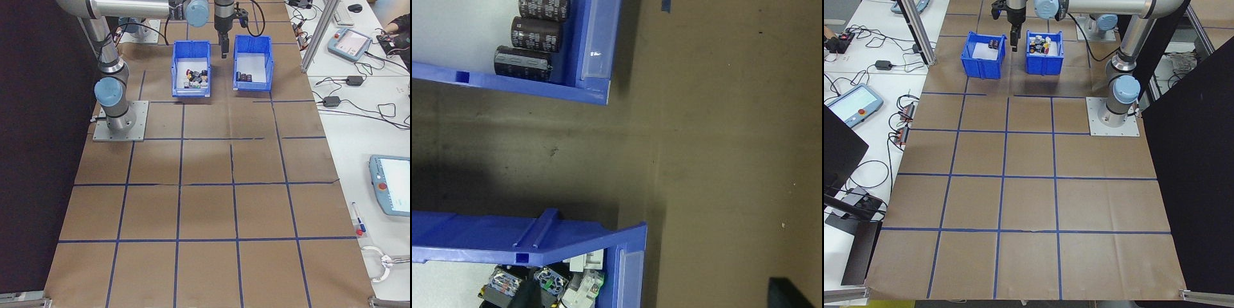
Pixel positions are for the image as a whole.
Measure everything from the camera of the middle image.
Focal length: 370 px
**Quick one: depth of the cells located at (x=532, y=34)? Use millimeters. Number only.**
371

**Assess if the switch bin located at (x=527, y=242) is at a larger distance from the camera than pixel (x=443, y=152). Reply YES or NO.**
NO

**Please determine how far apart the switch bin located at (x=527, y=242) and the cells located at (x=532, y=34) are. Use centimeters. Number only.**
20.2

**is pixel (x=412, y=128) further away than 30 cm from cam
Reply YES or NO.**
YES

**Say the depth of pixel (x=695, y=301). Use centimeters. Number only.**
45.1

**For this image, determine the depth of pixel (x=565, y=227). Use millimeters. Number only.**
405

